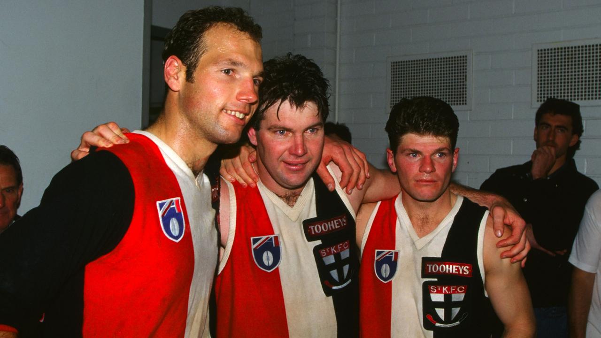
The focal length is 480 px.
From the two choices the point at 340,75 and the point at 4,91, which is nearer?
the point at 4,91

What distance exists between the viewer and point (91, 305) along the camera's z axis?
4.17ft

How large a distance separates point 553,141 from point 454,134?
71.1 inches

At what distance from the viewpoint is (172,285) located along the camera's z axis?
4.62 ft

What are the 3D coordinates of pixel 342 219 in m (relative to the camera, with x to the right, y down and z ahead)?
(0.19, 0.24, 2.21)

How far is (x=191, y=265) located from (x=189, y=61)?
2.18 feet

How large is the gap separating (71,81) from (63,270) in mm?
1954

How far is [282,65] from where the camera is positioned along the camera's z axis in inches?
87.9

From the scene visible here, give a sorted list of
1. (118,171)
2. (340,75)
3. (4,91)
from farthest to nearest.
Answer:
1. (340,75)
2. (4,91)
3. (118,171)

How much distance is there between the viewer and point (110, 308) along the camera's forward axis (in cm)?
129

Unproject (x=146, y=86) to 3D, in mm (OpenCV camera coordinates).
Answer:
(-1091, -583, 3377)

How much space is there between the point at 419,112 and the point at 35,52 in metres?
2.07

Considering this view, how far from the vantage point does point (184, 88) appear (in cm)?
159

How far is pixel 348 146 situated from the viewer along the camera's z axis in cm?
238

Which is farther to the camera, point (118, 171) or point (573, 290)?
point (573, 290)

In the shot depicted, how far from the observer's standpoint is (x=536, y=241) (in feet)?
10.6

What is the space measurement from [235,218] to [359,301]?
0.73 m

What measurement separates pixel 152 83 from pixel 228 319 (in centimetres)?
372

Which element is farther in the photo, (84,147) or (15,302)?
(84,147)

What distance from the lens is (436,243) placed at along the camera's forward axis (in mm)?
2258

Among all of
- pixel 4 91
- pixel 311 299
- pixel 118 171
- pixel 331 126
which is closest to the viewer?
pixel 118 171

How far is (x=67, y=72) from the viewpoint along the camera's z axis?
2738mm

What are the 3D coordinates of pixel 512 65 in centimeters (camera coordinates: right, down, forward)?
(203, -99, 457)
